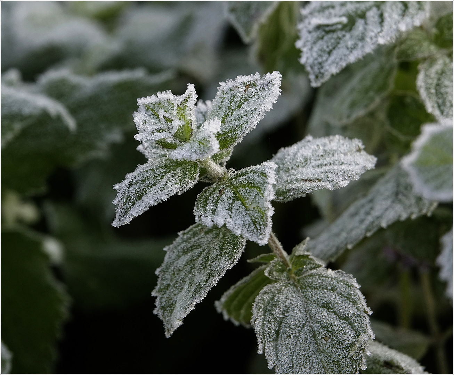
The plant stem @ (433,322) sits 30.7 cm from the camera.
For the plant stem @ (433,322), the width is 0.4 cm.
